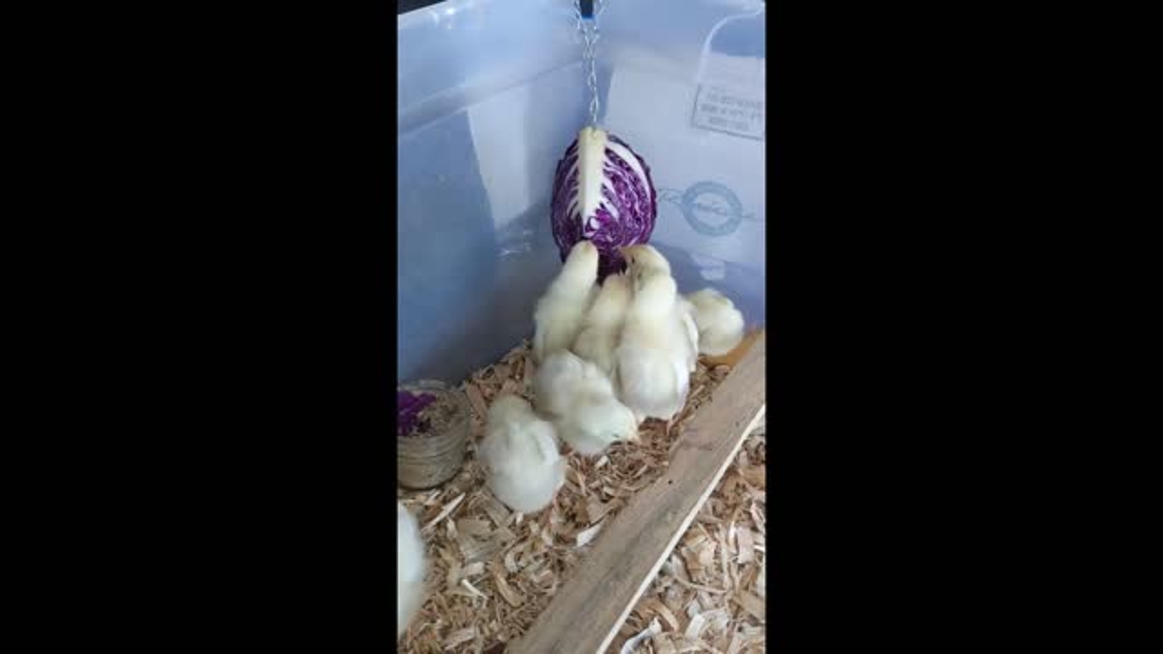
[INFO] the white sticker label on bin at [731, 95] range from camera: 1.28m
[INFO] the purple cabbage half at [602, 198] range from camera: 1.23m
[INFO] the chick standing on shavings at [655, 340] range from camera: 1.13m
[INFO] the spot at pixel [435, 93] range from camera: 1.18m
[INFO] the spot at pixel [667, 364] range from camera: 1.13m
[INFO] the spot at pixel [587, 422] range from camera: 1.10m
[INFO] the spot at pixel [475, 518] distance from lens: 1.12m
